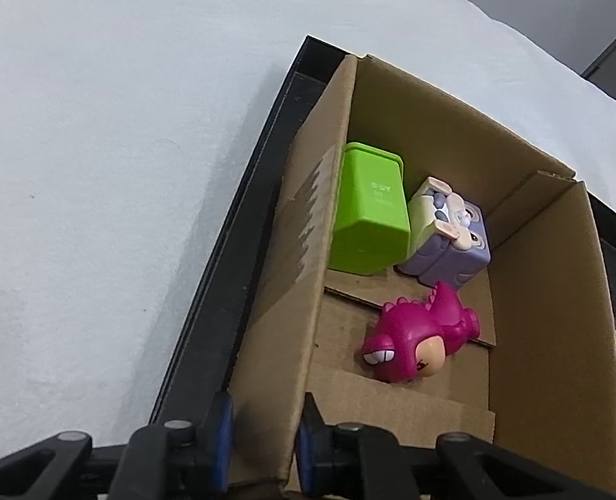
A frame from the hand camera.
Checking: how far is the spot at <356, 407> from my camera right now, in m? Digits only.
0.208
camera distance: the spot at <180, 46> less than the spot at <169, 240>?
No
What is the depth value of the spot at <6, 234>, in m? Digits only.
0.206
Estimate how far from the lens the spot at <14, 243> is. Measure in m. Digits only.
0.205
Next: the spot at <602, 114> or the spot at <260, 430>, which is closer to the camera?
spot at <260, 430>
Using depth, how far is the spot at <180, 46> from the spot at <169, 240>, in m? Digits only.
0.163
